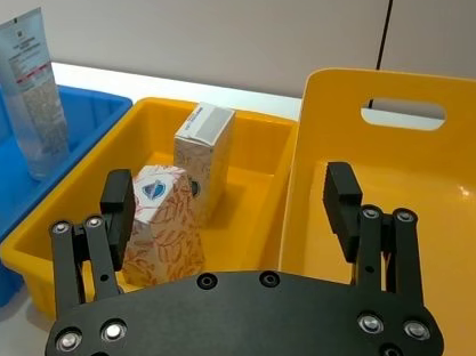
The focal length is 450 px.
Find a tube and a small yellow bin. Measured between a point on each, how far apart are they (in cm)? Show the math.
Tube: pixel (16, 43), depth ≈ 39.1 cm
Small yellow bin: pixel (155, 116), depth ≈ 47.5 cm
Offset in the image plane ≈ 12.8 cm
Depth offset = 47.5 - 39.1 = 8.4 cm
Straight-line distance = √(offset in the image plane² + depth offset²) = √(12.8² + 8.4²) = 15.3 cm
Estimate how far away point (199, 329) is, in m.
0.11
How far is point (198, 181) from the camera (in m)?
0.38
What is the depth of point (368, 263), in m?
0.14
